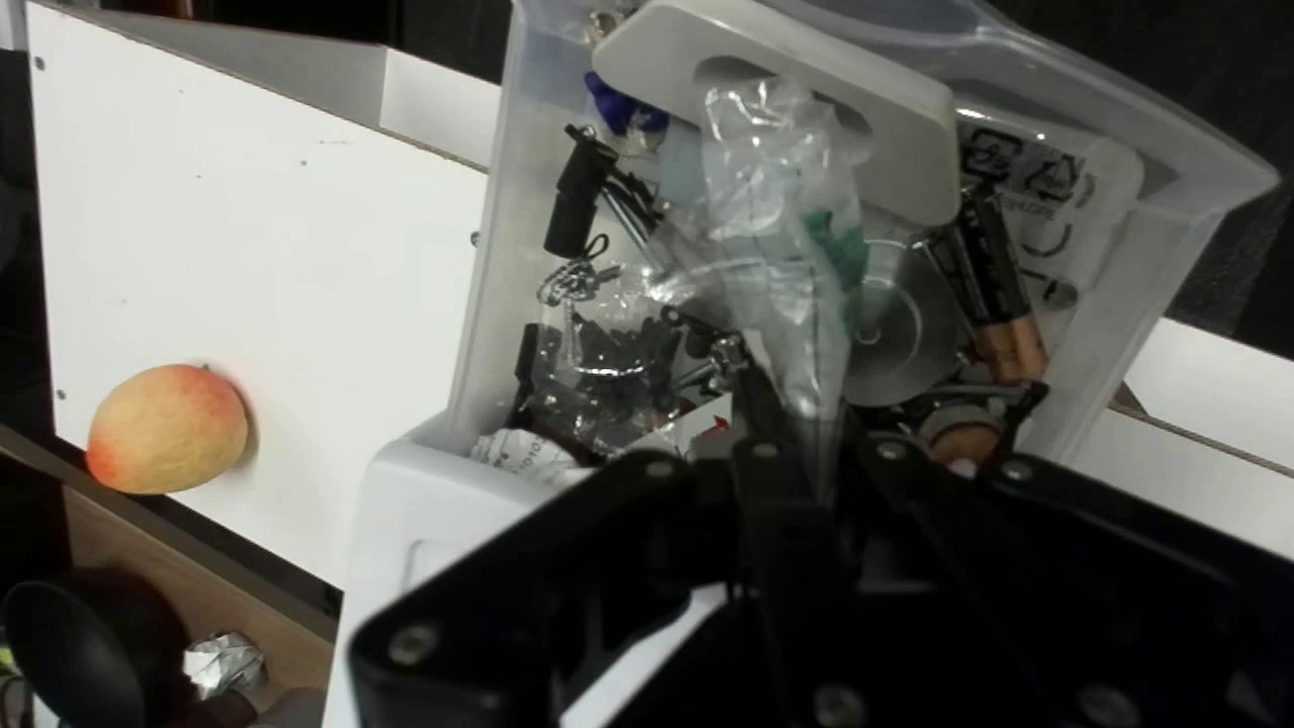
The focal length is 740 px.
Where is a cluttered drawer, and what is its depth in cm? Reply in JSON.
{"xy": [887, 231], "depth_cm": 19.1}
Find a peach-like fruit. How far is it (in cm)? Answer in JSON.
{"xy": [168, 428], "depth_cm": 40.6}
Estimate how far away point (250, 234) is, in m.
0.412
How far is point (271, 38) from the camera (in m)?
0.560
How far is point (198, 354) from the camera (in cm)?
45.5
